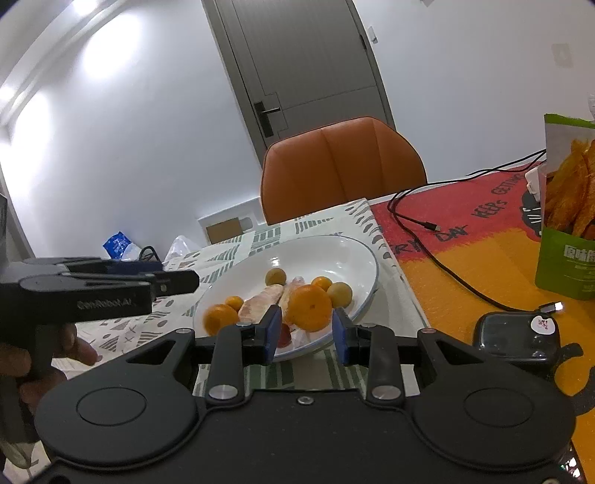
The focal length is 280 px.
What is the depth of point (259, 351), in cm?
9.2
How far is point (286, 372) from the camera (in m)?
0.23
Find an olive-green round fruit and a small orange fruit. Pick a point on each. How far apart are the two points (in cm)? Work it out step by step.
Olive-green round fruit: pixel (341, 295), depth ~ 26.4 cm
Small orange fruit: pixel (218, 316), depth ~ 24.9 cm
Difference across the image ~ 11.9 cm
Depth difference = 26.4 - 24.9 = 1.5 cm
Straight-line distance = sqrt(difference across the image**2 + depth difference**2) = sqrt(11.9**2 + 1.5**2) = 12.0 cm
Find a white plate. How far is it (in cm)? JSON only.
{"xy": [344, 259], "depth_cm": 31.9}
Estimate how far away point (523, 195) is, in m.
0.36
